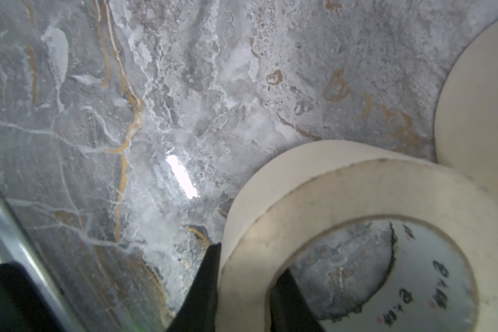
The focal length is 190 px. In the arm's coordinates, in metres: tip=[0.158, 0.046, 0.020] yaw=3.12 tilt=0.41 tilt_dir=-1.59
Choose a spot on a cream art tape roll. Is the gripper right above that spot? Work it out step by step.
Cream art tape roll: at (453, 285)
Spot straight below the gripper: (244, 258)
Gap right in the image: about 0.083 m
Gap up in the image: about 0.000 m
Image right, in the arm's axes = (cos(yaw), sin(yaw)) = (cos(3.12), sin(3.12)) = (-1.000, 0.022)
Image up, in the arm's axes = (-sin(yaw), cos(yaw)) = (-0.022, -1.000)
Move = gap right * image right + gap up * image up = 0.083 * (-1.000, 0.022) + 0.000 * (-0.022, -1.000) = (-0.083, 0.002) m
Target = tip + move = (0.158, 0.046) + (-0.083, 0.002) = (0.075, 0.048) m
Length of the move = sqrt((-0.083)^2 + 0.002^2) = 0.083 m
Lined up (within 0.02 m)? 0.083 >= 0.02, so no
